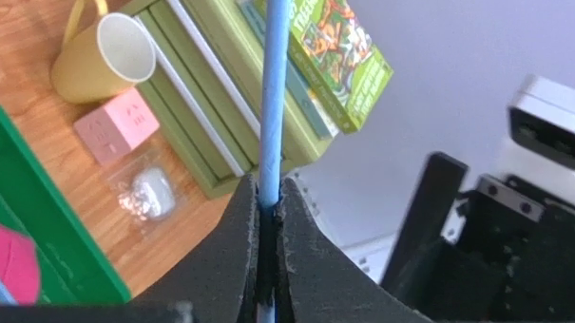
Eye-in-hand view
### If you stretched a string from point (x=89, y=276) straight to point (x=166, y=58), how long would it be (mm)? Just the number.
276

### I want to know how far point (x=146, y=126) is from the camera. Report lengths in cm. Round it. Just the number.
71

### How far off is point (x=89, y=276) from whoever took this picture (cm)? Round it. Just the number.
61

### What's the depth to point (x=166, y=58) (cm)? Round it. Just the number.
74

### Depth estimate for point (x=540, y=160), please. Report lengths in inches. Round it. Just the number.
13

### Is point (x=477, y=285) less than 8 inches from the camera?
no

